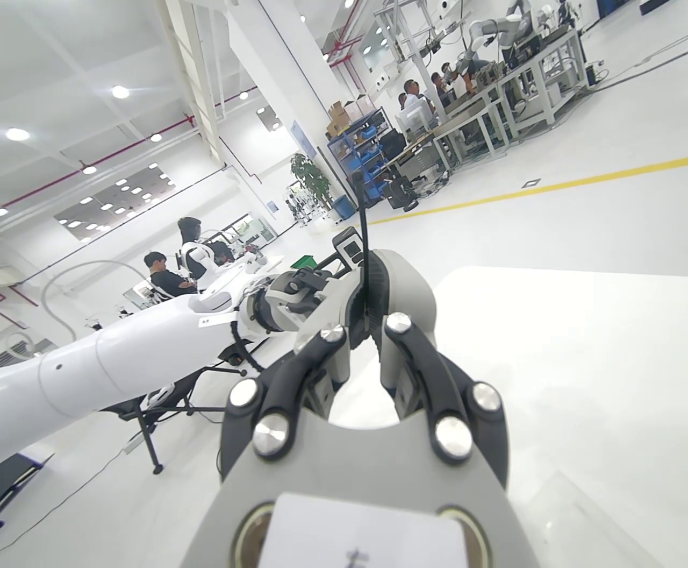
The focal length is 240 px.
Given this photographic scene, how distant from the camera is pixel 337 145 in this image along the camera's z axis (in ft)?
14.210

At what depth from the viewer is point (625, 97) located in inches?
96.42

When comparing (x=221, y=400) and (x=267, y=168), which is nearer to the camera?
(x=221, y=400)

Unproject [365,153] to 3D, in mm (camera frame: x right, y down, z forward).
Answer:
(11, -2066, 4375)

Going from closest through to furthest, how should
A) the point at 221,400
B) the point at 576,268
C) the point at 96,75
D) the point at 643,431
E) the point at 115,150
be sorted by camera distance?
1. the point at 643,431
2. the point at 576,268
3. the point at 221,400
4. the point at 96,75
5. the point at 115,150

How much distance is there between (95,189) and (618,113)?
26.641 ft

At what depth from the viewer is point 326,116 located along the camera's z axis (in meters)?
4.335

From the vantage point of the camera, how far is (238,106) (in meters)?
5.613

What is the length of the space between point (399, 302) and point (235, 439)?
0.065 meters

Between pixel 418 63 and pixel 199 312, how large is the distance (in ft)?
15.026

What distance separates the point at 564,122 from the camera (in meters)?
2.879

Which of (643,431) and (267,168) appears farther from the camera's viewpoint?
(267,168)

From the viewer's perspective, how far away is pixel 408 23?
3.563 metres

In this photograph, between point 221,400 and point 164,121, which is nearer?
point 221,400

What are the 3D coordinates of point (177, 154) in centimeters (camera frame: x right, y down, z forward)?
(-427.2, -254.4, 545.7)

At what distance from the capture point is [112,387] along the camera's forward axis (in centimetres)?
25.6

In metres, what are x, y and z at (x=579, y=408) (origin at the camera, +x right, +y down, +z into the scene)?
(0.217, 0.145, 0.243)

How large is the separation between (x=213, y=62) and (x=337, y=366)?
678.3cm

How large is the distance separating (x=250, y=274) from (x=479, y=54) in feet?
14.189

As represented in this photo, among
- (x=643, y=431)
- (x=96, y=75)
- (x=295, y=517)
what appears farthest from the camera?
(x=96, y=75)

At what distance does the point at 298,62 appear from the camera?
399.1cm

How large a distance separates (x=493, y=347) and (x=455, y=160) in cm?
426.6

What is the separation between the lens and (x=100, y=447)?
8.867ft
